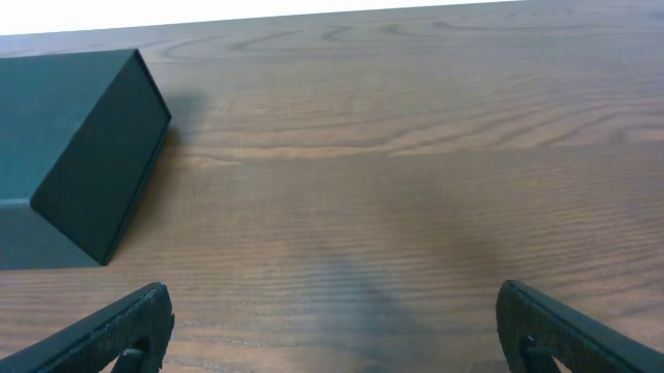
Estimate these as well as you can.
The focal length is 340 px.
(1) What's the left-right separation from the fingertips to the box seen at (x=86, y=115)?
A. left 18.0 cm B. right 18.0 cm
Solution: A
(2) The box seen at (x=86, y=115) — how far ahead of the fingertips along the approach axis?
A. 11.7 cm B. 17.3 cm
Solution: B
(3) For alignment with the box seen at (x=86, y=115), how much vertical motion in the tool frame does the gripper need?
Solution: Up 1.5 cm.
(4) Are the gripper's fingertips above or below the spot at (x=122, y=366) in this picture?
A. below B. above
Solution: B
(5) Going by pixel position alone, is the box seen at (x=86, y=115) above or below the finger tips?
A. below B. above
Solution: B
